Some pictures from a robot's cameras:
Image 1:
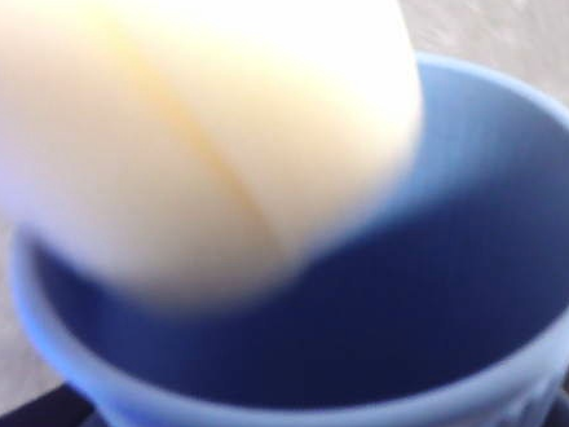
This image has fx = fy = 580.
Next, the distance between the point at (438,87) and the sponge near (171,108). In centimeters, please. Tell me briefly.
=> Looks like 4.9 centimetres.
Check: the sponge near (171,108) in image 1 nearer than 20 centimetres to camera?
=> yes
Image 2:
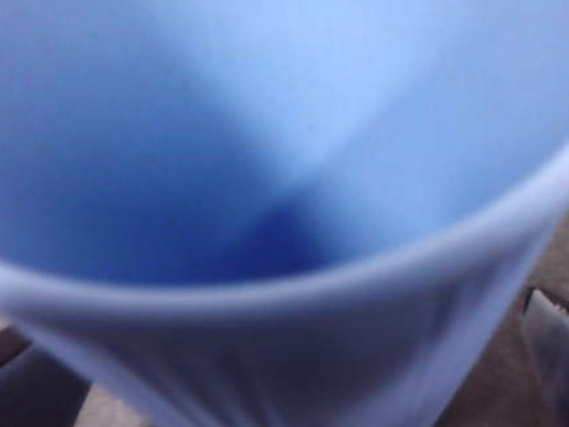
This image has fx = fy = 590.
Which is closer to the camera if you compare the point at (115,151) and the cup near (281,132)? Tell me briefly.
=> The point at (115,151), by the look of it.
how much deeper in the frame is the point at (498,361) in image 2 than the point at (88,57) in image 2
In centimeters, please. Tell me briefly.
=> Around 5.0 centimetres deeper.
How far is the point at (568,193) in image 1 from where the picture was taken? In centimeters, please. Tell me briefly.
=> Around 9.1 centimetres.
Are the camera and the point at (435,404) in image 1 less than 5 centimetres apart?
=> no
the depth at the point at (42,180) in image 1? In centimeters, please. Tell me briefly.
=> About 8.9 centimetres from the camera.
